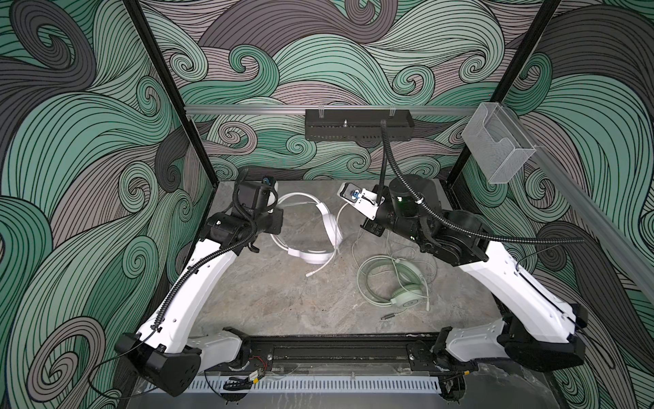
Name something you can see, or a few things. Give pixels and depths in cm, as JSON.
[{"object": "green over-ear headphones", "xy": [408, 294], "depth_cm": 78.6}, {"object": "black perforated metal tray", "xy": [362, 125], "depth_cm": 98.0}, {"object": "aluminium rail", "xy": [591, 201], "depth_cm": 62.4}, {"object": "green headphone cable", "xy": [361, 271], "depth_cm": 93.1}]
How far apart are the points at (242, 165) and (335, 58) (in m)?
0.64
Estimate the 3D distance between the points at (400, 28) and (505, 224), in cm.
78.6
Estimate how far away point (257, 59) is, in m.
0.86
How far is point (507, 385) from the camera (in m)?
0.71
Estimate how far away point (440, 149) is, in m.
1.17
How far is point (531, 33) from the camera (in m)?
0.79
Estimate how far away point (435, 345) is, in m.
0.67
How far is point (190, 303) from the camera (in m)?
0.40
